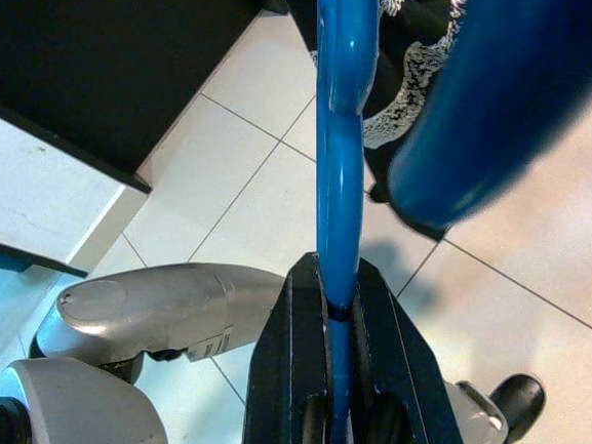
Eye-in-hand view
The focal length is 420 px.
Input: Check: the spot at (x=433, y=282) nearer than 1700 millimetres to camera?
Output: yes
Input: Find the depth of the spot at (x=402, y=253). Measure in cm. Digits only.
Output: 82.9
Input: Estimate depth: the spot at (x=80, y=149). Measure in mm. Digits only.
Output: 1027
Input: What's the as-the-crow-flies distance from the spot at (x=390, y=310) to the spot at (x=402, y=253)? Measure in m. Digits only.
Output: 0.774
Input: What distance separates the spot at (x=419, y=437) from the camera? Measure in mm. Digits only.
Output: 63
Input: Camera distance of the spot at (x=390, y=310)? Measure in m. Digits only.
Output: 0.082
